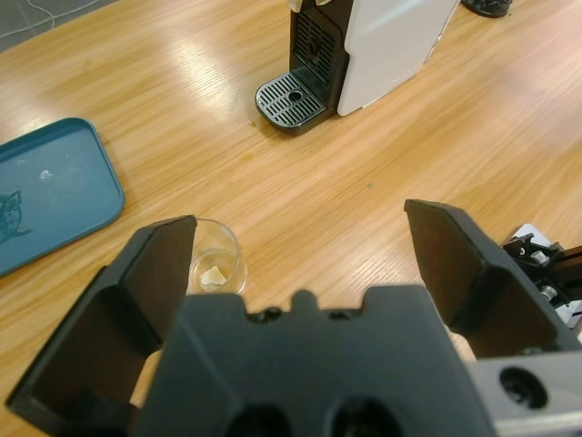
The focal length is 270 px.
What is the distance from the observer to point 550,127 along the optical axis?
0.422m

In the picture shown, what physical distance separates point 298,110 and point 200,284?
25.7 centimetres

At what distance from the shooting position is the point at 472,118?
1.365 feet

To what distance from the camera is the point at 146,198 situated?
13.12 inches

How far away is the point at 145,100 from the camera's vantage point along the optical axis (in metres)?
0.381

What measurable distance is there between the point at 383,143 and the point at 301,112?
0.411 ft

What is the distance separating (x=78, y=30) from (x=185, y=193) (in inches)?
13.96

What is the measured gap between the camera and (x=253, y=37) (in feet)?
1.435

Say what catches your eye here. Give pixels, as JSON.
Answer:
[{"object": "glass", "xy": [215, 259]}]

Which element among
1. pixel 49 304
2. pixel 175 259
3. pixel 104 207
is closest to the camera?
pixel 175 259

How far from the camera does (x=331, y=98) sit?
14.07 inches

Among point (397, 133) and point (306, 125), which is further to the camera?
point (397, 133)

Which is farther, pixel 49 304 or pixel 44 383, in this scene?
pixel 49 304

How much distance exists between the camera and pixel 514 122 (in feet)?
1.378

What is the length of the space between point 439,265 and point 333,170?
292mm

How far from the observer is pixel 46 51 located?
0.397 metres

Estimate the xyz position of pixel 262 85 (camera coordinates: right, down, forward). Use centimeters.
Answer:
(-4.8, -20.9, 37.4)

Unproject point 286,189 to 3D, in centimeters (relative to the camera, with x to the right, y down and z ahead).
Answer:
(-1.3, -6.1, 35.2)
